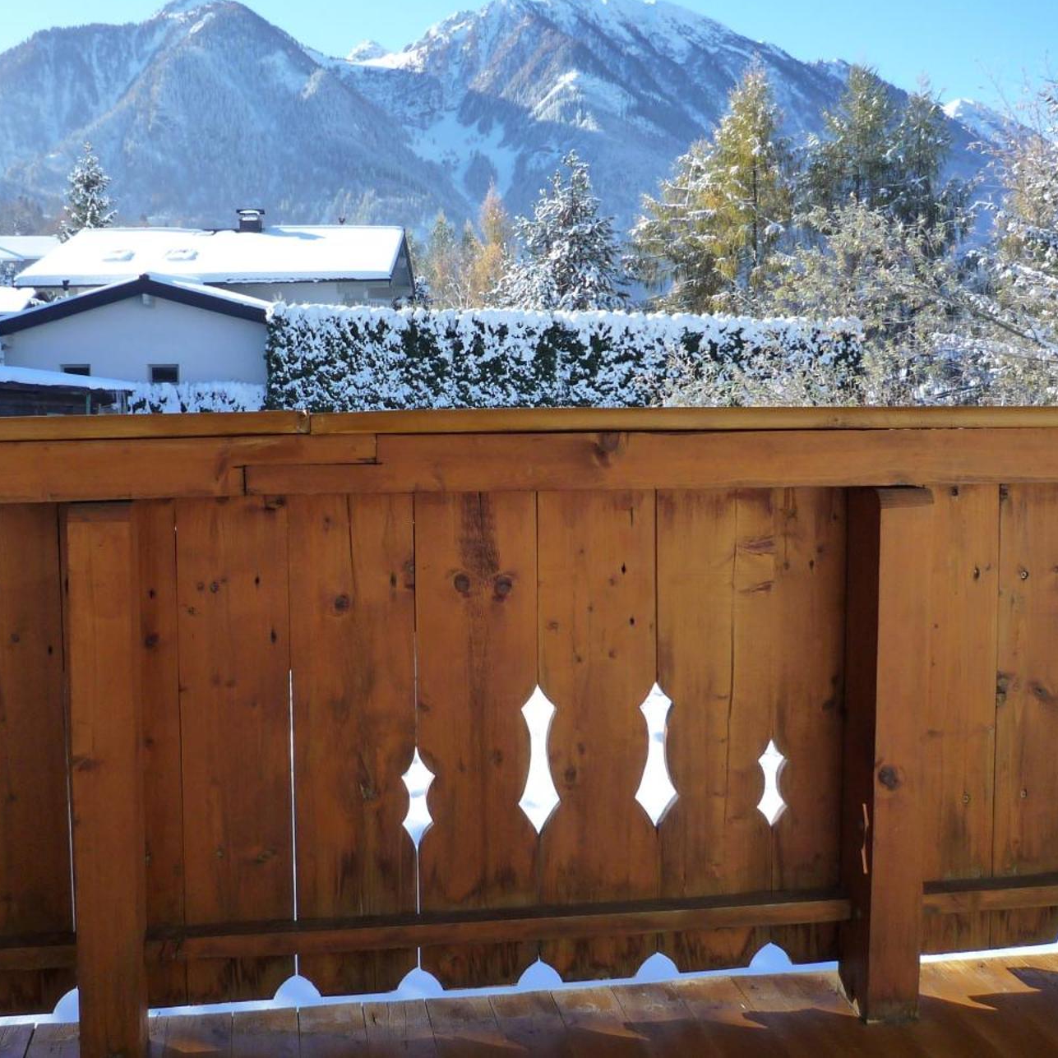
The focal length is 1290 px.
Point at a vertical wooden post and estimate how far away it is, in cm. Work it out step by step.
Location: (885, 749)
Edges: (880, 1020), (890, 492)
Size in the image = √((890 - 880)² + (1020 - 492)²) = 528 px
True size ≈ 75.5 cm
Distance = focal length · true size / size in the image = 1290 · 75.5 / 528 = 184.5 cm
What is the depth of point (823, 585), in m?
1.87
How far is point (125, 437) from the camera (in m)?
1.78
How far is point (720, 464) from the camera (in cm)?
182.1
